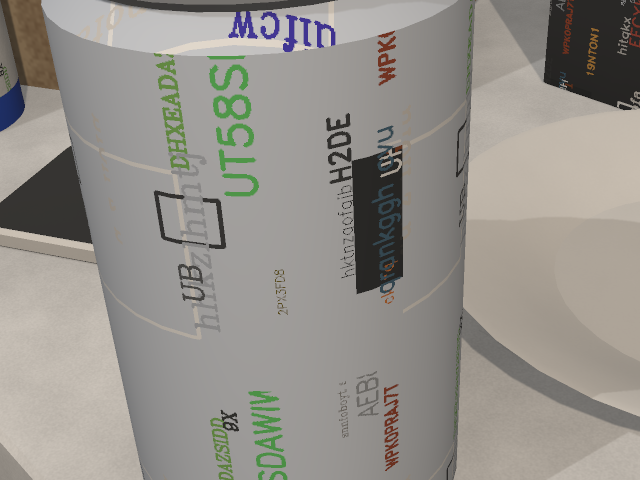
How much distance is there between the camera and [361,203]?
0.542 feet

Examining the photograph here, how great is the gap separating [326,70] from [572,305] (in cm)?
17.2

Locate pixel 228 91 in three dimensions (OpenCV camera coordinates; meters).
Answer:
(-0.014, -0.023, 0.150)

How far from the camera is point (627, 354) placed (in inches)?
10.85

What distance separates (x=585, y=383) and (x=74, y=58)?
15.2cm

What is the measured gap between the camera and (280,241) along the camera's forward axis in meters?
0.165

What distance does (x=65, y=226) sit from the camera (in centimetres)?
34.3

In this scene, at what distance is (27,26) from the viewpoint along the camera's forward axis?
45.2 cm

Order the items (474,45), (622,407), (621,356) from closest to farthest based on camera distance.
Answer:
(622,407), (621,356), (474,45)

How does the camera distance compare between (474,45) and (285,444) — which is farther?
(474,45)

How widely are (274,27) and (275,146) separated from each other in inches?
0.76

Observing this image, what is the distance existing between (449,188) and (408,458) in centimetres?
6.3

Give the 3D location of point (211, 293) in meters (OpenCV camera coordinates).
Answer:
(-0.020, 0.010, 0.173)

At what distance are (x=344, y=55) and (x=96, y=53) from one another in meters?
0.041

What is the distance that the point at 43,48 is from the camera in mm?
456

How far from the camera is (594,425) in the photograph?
25.8cm

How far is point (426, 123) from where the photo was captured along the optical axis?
166mm

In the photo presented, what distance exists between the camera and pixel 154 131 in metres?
0.157

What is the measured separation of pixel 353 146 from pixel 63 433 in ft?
0.489

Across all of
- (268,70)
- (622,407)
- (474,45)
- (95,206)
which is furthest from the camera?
(474,45)

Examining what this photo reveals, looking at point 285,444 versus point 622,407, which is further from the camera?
point 622,407

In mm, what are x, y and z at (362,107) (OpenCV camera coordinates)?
(7, -22, 156)
